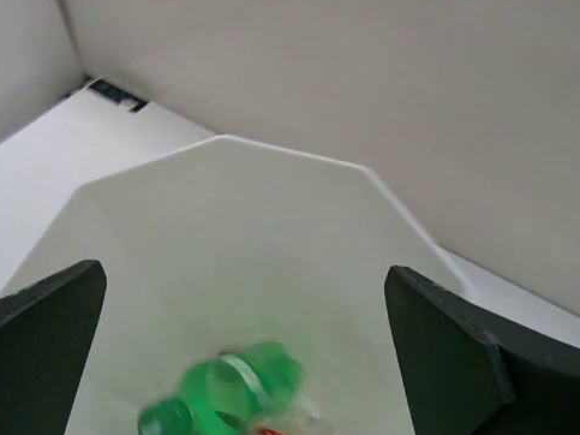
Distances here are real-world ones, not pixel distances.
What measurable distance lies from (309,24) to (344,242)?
0.262 meters

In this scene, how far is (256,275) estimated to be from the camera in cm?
36.4

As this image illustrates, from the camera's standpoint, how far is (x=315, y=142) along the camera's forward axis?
0.575 metres

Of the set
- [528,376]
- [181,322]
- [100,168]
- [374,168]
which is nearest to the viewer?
[528,376]

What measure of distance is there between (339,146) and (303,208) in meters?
0.279

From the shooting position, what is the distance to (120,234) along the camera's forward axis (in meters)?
0.295

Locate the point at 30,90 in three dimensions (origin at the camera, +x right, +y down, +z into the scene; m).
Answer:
(-0.371, -0.182, 0.651)

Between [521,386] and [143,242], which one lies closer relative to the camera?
[521,386]

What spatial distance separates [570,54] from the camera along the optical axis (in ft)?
1.195

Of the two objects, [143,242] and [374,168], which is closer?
[143,242]

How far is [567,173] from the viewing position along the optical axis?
0.435 metres

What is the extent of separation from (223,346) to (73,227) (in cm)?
22.8

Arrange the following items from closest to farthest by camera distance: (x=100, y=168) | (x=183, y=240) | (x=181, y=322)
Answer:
(x=183, y=240) < (x=181, y=322) < (x=100, y=168)

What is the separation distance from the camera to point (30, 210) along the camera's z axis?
21.99 inches

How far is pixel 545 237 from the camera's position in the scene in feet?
1.628

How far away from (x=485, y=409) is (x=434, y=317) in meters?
0.028

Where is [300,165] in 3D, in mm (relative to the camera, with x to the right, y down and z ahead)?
(6, -30, 275)

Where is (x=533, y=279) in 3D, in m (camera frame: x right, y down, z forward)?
(0.275, 0.070, 0.542)

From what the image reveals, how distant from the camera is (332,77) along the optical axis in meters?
0.495

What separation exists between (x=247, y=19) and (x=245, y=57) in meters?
0.047

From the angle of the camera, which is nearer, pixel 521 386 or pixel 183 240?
pixel 521 386

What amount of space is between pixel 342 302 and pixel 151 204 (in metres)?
0.147

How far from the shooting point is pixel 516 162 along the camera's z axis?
453 millimetres
